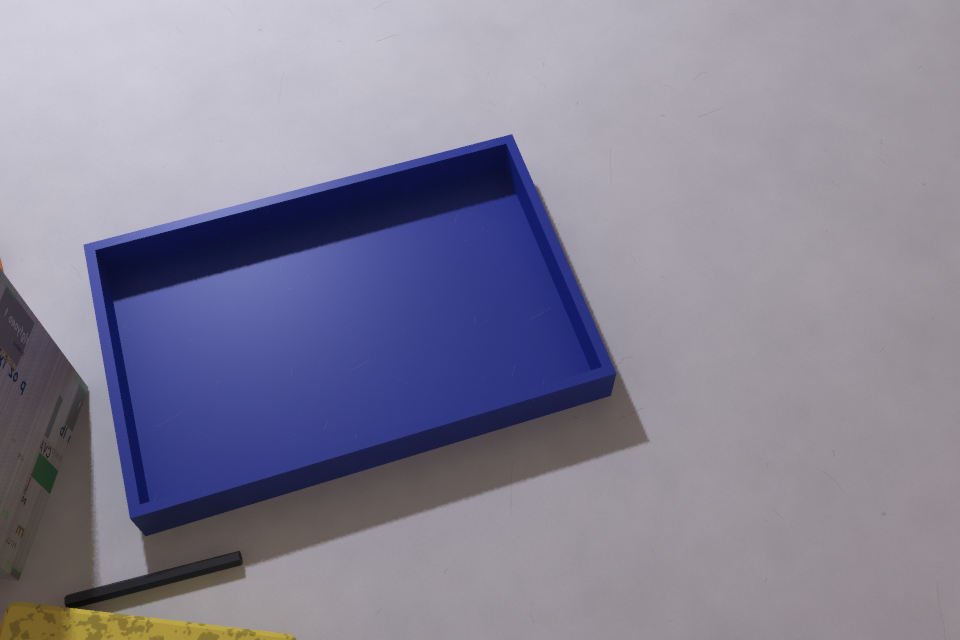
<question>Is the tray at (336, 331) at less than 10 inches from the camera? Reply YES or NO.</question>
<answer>NO</answer>
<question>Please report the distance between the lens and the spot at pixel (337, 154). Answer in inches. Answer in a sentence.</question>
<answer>The estimated depth of the spot at pixel (337, 154) from the camera is 21 inches.</answer>
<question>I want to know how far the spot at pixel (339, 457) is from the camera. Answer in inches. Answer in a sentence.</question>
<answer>The spot at pixel (339, 457) has a depth from the camera of 17 inches.</answer>
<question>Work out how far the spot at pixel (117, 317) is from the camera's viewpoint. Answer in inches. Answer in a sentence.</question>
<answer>The estimated depth of the spot at pixel (117, 317) from the camera is 19 inches.</answer>
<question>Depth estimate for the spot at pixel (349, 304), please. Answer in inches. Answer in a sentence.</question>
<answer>The z-distance from the camera to the spot at pixel (349, 304) is 19 inches.</answer>
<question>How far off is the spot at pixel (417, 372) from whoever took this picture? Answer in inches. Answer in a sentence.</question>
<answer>Measured from the camera, the spot at pixel (417, 372) is 18 inches away.</answer>
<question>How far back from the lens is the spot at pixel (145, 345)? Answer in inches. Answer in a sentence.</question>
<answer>The spot at pixel (145, 345) appears at a camera distance of 19 inches.</answer>
